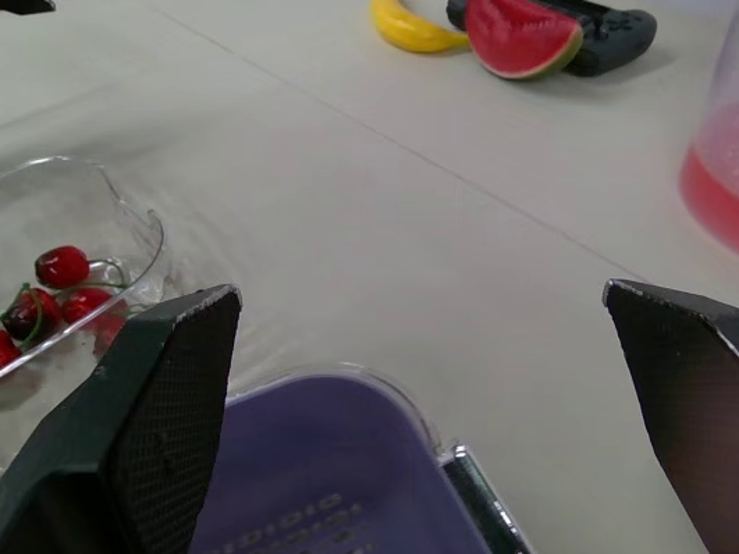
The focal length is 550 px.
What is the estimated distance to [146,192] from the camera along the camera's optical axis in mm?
418

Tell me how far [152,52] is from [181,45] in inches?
1.27

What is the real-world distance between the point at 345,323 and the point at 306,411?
12.0cm

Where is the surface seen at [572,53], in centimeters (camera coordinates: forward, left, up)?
(44.5, -17.0, 18.7)

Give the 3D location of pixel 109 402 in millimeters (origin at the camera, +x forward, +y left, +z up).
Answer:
(62, 29, -14)

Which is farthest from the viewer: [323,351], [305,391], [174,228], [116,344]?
[174,228]

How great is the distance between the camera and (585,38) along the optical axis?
1.551 feet

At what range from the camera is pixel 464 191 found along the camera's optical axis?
395 mm

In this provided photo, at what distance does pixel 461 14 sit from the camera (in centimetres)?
54.0

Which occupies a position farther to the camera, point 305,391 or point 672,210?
point 672,210

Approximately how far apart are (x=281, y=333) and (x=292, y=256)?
0.063m

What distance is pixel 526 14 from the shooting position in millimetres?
451

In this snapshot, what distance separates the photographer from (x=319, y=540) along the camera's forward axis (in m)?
0.224

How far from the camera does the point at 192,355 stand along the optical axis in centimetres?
7.7

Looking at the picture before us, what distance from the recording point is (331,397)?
194 mm

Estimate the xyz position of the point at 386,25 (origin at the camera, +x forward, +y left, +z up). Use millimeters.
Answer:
(554, -17, 261)

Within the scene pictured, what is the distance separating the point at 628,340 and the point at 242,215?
0.332 metres

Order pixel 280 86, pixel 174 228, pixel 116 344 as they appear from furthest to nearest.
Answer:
pixel 280 86 > pixel 174 228 > pixel 116 344

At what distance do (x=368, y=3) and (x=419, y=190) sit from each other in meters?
0.352

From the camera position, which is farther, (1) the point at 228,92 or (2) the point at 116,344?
(1) the point at 228,92

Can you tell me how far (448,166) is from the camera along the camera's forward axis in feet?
1.365

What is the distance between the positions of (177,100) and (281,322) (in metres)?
0.302

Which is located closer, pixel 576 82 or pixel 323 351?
pixel 323 351
